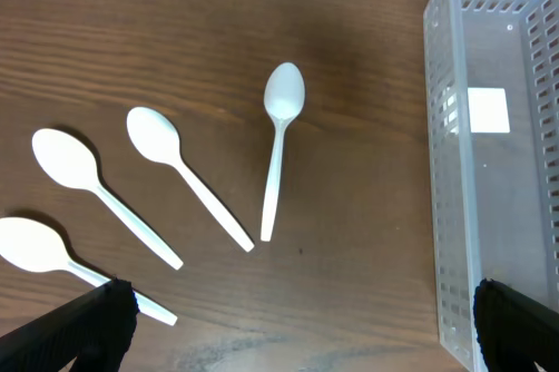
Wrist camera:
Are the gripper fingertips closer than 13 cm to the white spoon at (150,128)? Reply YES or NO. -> NO
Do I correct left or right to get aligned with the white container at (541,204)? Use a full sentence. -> Compared with the jaws, the white container at (541,204) is off to the right.
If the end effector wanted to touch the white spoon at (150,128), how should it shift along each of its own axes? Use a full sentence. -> The hand-frame displacement from the fingertips to the white spoon at (150,128) is 13.5 cm to the left, 3.6 cm down and 23.9 cm forward.
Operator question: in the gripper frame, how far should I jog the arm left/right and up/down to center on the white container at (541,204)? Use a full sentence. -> To line the gripper up with the white container at (541,204) in its own frame, it should move 22.4 cm to the right and 10.1 cm down.
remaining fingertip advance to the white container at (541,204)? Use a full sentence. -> Along the tool axis, the white container at (541,204) sits beyond the tool tip by 21.6 cm.
